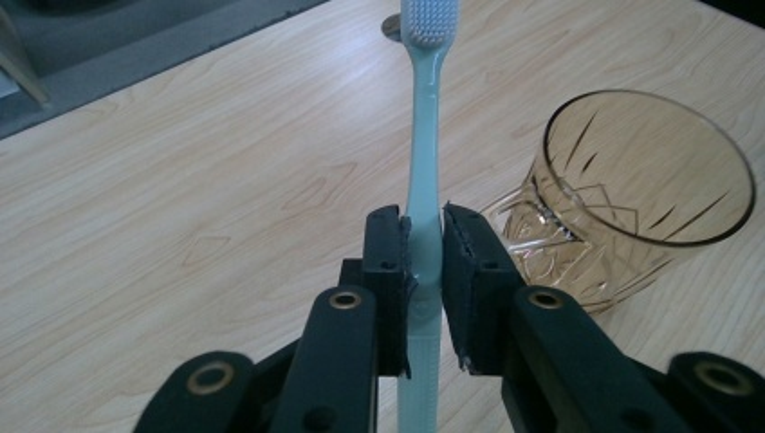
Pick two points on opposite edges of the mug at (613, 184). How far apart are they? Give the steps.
Physical size ≈ 7.5 cm
Edge pixels: (565, 105), (663, 265)
Size in pixels = √((663 − 565)² + (265 − 105)²) = 188 px
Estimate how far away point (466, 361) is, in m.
0.083
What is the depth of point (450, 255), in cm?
9.3
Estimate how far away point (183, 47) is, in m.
1.338
